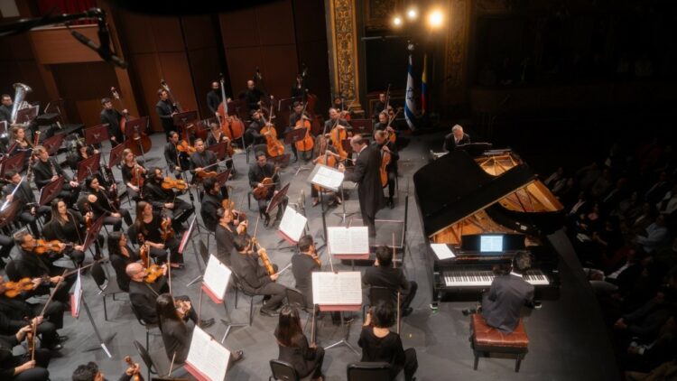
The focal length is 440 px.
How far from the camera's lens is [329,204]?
845cm

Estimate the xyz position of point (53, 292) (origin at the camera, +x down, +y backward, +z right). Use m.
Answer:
(1.20, -5.09, -3.33)

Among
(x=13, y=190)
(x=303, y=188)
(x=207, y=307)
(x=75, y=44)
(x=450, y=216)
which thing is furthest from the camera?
(x=75, y=44)

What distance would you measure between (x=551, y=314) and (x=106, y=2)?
19.2 ft

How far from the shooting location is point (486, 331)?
4.68 m

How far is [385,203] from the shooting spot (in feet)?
27.3

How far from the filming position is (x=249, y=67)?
13.0 meters

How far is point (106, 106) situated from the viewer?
1023cm

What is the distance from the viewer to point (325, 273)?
15.0 feet

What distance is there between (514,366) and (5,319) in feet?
18.6

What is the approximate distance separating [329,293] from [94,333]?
134 inches

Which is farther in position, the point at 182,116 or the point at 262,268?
the point at 182,116

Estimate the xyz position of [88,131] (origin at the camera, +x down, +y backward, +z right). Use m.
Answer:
(-1.15, -8.46, -4.85)

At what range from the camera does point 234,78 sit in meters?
13.2

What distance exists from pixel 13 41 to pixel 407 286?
1316cm

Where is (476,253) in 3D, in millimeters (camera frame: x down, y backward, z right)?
(743, -5152, 1630)

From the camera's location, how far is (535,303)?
554 cm

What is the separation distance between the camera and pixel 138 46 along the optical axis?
12.2m

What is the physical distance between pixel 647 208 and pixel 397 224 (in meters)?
3.85

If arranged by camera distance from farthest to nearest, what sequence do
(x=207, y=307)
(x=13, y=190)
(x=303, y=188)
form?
(x=303, y=188), (x=13, y=190), (x=207, y=307)

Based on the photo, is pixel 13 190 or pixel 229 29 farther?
pixel 229 29

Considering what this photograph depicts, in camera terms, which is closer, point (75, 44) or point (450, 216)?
point (450, 216)

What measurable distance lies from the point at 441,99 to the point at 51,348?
34.1 ft
